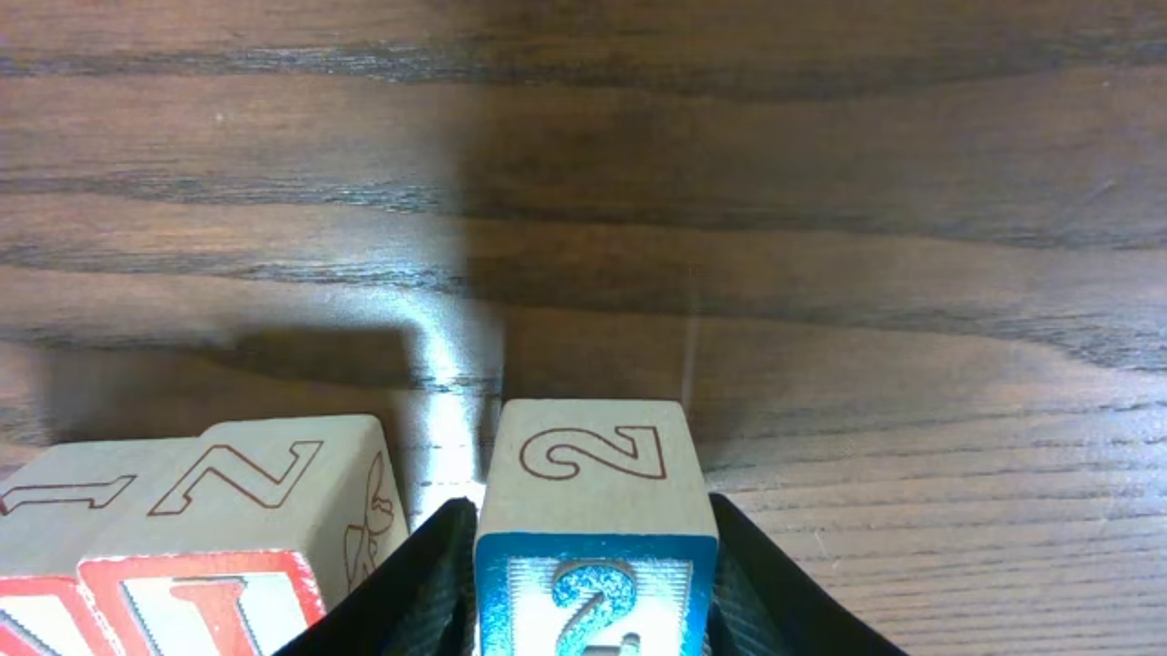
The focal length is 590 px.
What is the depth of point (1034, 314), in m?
0.091
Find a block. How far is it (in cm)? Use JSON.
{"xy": [597, 527], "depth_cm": 7.2}
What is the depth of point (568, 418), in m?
0.092
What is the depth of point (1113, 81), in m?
0.078
